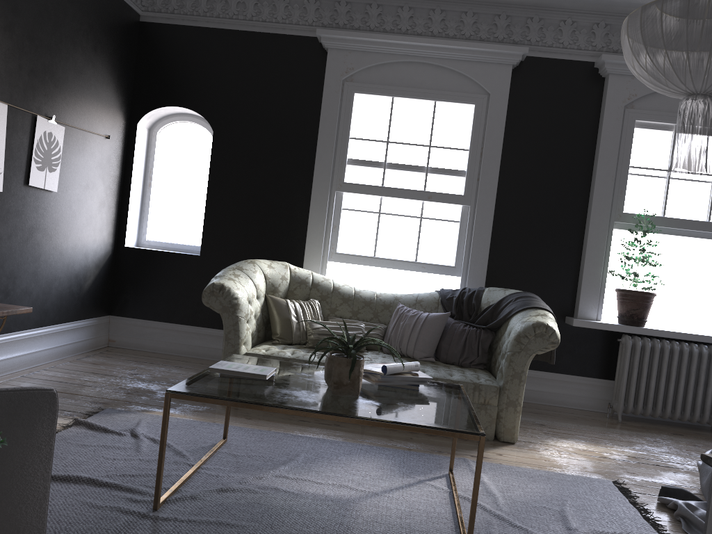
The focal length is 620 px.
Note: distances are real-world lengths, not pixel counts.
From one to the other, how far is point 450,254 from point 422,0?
8.35 ft

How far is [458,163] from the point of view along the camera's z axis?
20.3ft

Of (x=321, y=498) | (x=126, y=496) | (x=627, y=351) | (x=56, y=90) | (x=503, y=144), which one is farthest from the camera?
(x=503, y=144)

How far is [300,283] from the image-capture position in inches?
224

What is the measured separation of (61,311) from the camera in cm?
568

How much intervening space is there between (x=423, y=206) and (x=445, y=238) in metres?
0.39

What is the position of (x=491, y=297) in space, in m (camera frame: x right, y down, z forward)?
(1.20, 0.16, 5.43)

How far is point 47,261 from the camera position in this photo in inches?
211

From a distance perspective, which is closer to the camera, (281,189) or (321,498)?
(321,498)

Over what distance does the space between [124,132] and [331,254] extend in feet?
8.29

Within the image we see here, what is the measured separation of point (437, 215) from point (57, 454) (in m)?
4.14

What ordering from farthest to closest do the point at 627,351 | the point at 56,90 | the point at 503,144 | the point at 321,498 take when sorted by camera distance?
the point at 503,144
the point at 627,351
the point at 56,90
the point at 321,498

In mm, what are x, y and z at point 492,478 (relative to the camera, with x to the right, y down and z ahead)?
(841, 1228, 3797)

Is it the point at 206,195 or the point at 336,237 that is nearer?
the point at 336,237

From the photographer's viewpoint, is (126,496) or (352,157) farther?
(352,157)

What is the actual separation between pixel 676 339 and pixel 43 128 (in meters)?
6.14

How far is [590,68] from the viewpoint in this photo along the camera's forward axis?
614 cm

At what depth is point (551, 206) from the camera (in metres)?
6.21

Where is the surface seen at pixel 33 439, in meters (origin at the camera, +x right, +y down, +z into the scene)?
(-0.89, 0.44, 1.71)

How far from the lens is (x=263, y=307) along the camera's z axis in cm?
540

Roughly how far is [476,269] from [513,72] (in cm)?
202

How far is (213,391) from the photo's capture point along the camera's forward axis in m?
2.88

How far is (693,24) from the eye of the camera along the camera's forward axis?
2.71m
